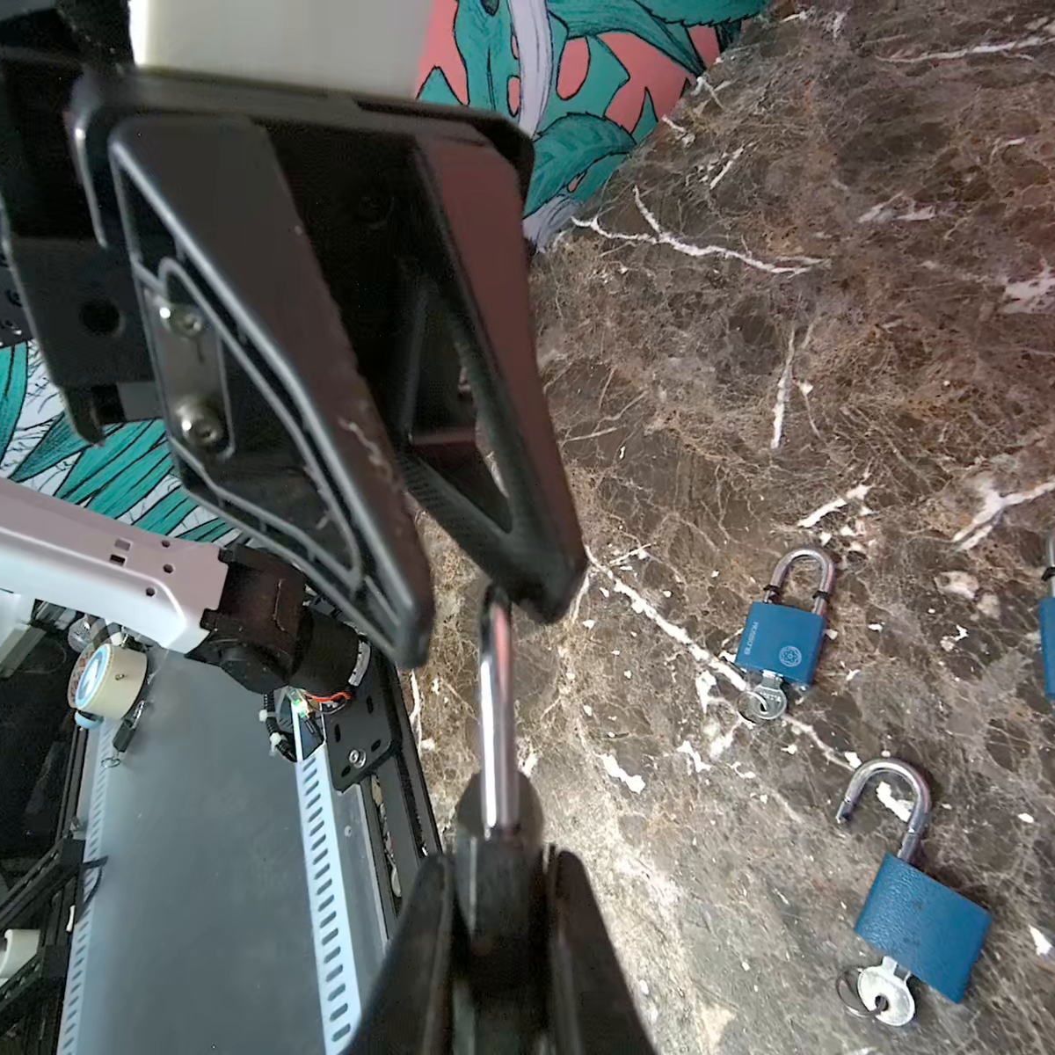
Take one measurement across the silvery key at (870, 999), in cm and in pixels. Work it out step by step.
Physical size ≈ 2.7 cm
Edges: (847, 1007), (909, 986)
Size in the image = √((909 - 847)² + (1007 - 986)²) = 65 px
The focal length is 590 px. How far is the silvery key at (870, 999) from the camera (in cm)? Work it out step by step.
Distance = focal length × physical size / size in the image = 590 × 2.7 / 65 = 24.5 cm
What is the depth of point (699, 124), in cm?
54.4
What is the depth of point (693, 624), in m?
0.357
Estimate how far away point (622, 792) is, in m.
0.342
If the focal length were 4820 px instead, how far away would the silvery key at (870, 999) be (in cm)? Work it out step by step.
Distance = focal length × physical size / size in the image = 4820 × 2.7 / 65 = 200.2 cm
